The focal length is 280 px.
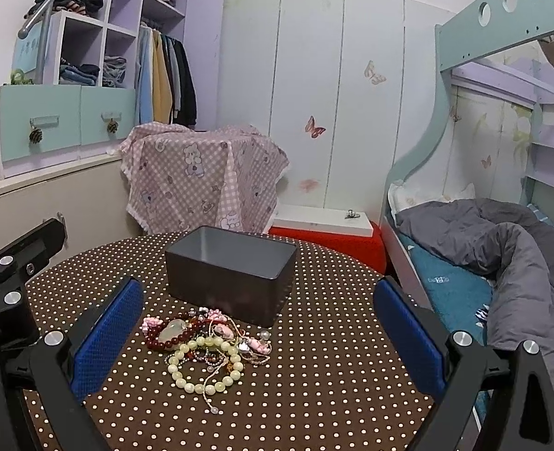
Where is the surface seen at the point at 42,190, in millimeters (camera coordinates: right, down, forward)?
(-700, -87, 639)

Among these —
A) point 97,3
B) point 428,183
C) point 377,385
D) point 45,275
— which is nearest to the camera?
point 377,385

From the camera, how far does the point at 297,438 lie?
17.6 cm

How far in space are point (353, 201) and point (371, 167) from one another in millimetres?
232

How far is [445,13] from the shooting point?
1.19 m

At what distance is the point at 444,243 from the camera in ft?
3.55

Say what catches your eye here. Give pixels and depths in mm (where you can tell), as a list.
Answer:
- pale green bead bracelet [203, 369]
- grey duvet [533, 268]
- open grey metal box [229, 272]: 291 mm
- dark red bead bracelet [166, 341]
- red stool [331, 243]
- round brown polka-dot table [304, 405]: 210 mm

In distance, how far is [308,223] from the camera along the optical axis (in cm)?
150.1

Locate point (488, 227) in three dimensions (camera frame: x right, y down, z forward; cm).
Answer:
(95.0, 3.2, 102.4)

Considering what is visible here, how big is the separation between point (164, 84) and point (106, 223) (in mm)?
736

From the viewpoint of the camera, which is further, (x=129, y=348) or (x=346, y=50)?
(x=346, y=50)

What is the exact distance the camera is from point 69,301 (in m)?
0.28

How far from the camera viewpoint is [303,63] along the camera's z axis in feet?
4.83

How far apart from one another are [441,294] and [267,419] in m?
0.86

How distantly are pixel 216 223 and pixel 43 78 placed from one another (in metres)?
0.85

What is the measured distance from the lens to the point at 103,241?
0.96m

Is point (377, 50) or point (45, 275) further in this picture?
point (377, 50)

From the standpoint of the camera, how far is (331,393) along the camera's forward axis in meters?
0.22
